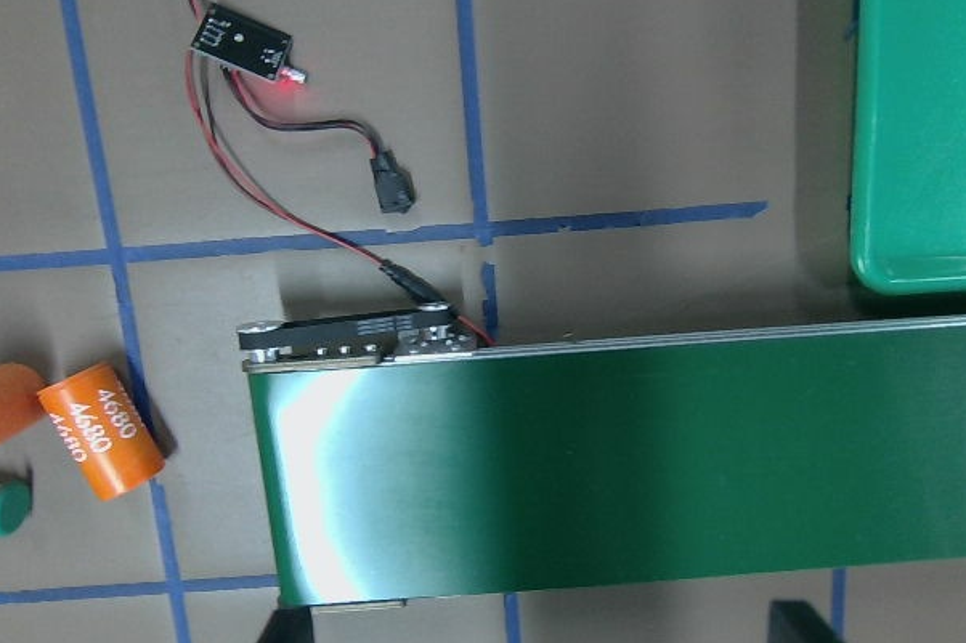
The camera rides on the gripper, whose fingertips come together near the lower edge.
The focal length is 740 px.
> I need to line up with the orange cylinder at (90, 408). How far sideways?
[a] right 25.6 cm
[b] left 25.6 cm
[b] left 25.6 cm
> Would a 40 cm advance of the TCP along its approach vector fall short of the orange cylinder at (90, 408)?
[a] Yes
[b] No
[b] No
